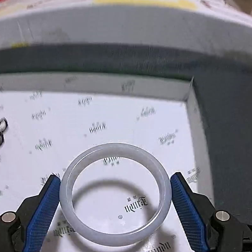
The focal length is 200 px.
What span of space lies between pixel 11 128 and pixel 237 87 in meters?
0.34

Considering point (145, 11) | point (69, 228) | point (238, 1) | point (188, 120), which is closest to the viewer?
point (69, 228)

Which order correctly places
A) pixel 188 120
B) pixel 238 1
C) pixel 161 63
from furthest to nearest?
1. pixel 238 1
2. pixel 161 63
3. pixel 188 120

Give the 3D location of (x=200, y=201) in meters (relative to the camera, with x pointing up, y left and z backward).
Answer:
(-0.035, -0.036, -0.083)

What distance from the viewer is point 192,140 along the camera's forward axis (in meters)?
0.19

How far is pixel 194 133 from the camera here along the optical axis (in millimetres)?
187

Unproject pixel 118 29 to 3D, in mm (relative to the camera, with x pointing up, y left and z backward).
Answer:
(206, 14, -383)

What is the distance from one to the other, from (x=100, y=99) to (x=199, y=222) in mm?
187

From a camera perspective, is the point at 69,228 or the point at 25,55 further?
the point at 25,55

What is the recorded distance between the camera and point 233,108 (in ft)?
0.79

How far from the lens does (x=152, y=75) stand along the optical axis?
219mm

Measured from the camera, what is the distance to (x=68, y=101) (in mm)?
230

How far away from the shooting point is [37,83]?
0.24 metres

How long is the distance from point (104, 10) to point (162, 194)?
395mm

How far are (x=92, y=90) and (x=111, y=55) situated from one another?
0.14m

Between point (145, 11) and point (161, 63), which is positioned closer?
point (161, 63)

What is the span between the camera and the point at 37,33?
0.41 metres

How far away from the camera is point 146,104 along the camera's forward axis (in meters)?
0.23

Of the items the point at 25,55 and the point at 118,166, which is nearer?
the point at 118,166

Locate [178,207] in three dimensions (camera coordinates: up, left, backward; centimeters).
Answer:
(-4.5, -2.9, -9.9)

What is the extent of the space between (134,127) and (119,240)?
0.12 meters

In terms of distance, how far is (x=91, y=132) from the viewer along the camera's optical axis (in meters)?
0.20

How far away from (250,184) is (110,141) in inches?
5.77
